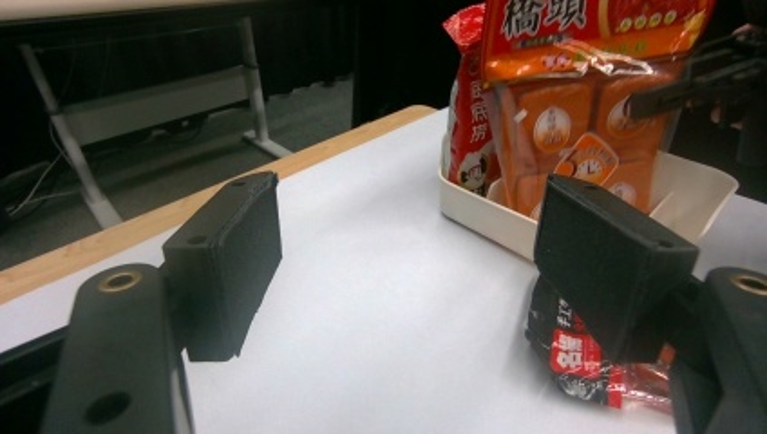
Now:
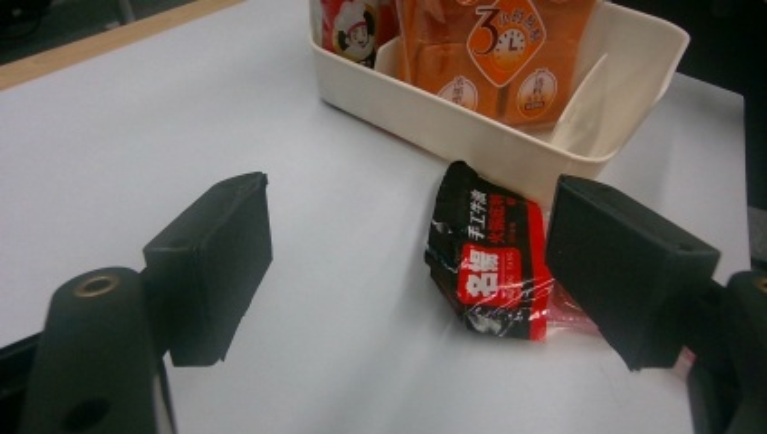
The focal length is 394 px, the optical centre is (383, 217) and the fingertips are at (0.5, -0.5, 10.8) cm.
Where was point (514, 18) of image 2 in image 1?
[589, 152]
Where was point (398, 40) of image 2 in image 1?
[502, 176]
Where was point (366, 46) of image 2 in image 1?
[479, 180]
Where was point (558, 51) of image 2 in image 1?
[632, 170]
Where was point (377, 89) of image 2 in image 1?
[484, 210]
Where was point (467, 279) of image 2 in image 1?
[558, 354]
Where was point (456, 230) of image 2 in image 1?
[548, 318]
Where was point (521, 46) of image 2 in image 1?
[598, 170]
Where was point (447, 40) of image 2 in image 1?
[538, 172]
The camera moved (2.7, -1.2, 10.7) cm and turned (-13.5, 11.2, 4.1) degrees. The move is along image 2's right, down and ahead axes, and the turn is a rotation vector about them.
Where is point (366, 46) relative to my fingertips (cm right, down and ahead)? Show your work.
Same point in image 1: (479, 180)
Lens distortion: small
Corrected for the turn = (479, 180) rotated by (13.5, -11.2, -4.1) degrees = (396, 80)
Disparity in y = 80 - 46 = 34 px
Pixels from centre = 80 - 217 = -137 px
Depth = (focal length * move down - pixels from centre * move ahead) / disparity = (394 * (-1.2) - (-137) * 10.7) / 34 = (-472.8 - (-1465.9)) / 34 = 993.1 / 34 = 29.2 cm
Right of the camera = (x - centre x) * depth / focal length = (366 - 383) * 29.2 / 394 = -1.3 cm
Down from the camera = (y - centre y) * depth / focal length = (46 - 217) * 29.2 / 394 = -12.7 cm
Offset = (right, down, depth) - fingertips = (-1.3, -12.7, 29.2) - (0.5, -0.5, 10.8) = (-1.8, -12.2, 18.4) cm
Between the fingers? no
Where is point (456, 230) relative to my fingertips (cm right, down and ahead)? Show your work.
Same point in image 1: (548, 318)
Lens distortion: small
Corrected for the turn = (548, 318) rotated by (13.5, -11.2, -4.1) degrees = (463, 212)
Disparity in y = 212 - 230 = -18 px
Pixels from centre = 212 - 217 = -5 px
Depth = (focal length * move down - pixels from centre * move ahead) / disparity = (394 * (-1.2) - (-5) * 10.7) / (-18) = (-472.8 - (-53.5)) / (-18) = -419.3 / (-18) = 23.3 cm
Right of the camera = (x - centre x) * depth / focal length = (456 - 383) * 23.3 / 394 = 4.3 cm
Down from the camera = (y - centre y) * depth / focal length = (230 - 217) * 23.3 / 394 = 0.8 cm
Offset = (right, down, depth) - fingertips = (4.3, 0.8, 23.3) - (0.5, -0.5, 10.8) = (3.8, 1.3, 12.5) cm
Between the fingers? no
